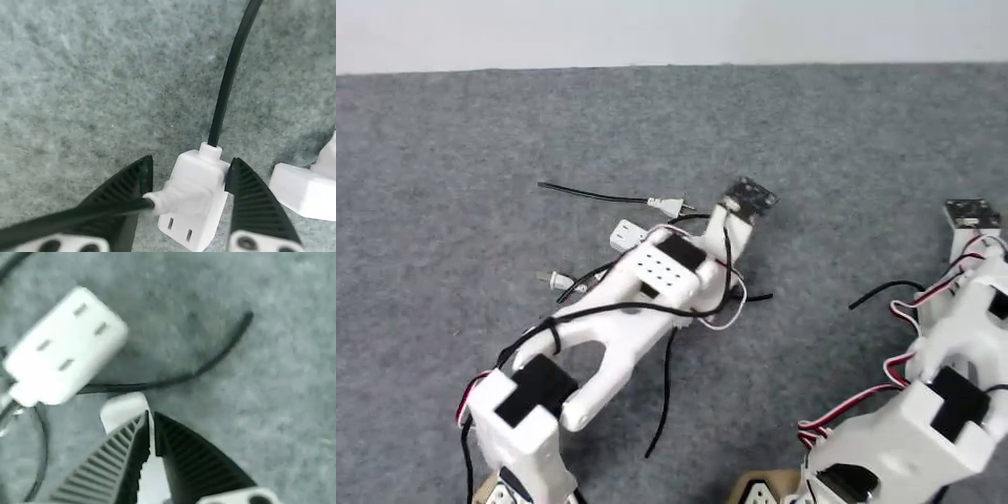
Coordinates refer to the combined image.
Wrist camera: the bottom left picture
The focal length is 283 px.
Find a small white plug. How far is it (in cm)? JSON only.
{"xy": [126, 408], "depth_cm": 12.9}
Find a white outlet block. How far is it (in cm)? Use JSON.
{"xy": [65, 354], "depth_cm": 11.3}
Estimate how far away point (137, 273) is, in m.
0.131
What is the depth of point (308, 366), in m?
0.139
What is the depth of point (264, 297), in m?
0.134
